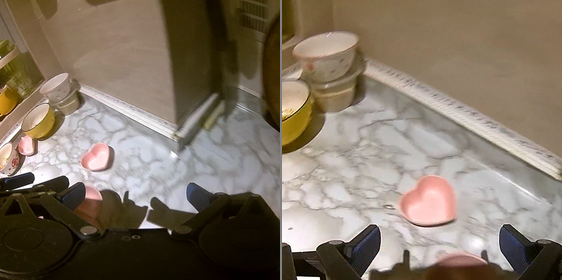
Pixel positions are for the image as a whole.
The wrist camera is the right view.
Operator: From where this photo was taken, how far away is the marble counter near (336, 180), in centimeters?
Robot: 34.1 cm.
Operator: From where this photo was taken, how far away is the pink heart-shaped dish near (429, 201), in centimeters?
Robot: 34.0 cm.
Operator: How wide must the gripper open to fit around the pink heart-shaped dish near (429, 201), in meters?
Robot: 0.076 m.
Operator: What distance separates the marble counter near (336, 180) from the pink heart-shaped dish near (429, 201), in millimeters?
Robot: 137 mm.
